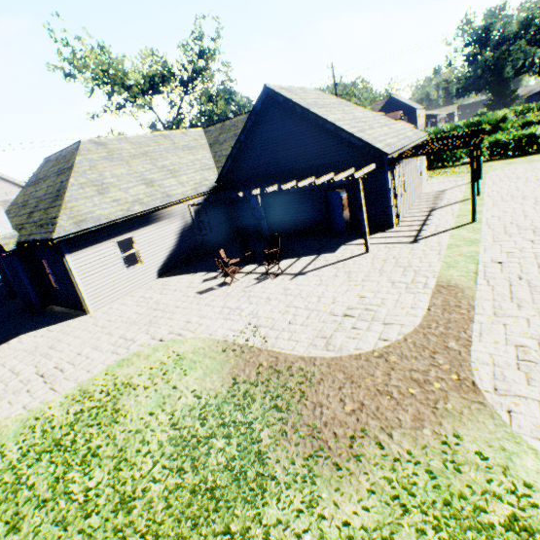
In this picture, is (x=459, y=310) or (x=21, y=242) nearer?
(x=459, y=310)

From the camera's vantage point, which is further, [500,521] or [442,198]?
[442,198]

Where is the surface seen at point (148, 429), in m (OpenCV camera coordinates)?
(-2.44, 3.16, 6.32)

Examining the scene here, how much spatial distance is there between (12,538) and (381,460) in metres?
5.71

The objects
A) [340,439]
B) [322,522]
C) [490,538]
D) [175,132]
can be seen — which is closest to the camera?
[490,538]

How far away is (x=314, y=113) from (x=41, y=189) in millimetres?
15211

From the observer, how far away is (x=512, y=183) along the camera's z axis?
17767 millimetres

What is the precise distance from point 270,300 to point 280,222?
855cm

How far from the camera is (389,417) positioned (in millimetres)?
5413

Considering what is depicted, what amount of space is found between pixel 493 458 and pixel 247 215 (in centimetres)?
1661

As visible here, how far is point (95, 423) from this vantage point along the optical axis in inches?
268

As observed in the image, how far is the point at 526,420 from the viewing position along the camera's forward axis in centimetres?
487

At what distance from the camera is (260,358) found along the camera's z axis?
7701 millimetres

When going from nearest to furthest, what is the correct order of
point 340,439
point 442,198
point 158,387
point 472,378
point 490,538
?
point 490,538, point 340,439, point 472,378, point 158,387, point 442,198

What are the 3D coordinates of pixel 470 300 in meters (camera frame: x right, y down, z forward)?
(5.05, 0.73, 8.08)

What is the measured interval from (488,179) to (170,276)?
66.7 feet

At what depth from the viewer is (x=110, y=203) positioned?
1423cm

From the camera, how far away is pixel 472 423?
5014 millimetres

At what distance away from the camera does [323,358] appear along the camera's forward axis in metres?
7.19

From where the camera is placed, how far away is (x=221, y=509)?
14.9 feet

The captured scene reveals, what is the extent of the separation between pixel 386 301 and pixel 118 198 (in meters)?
12.8

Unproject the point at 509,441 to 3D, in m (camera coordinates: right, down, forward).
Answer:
(3.38, 2.41, 4.65)

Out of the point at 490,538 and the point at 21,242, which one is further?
the point at 21,242
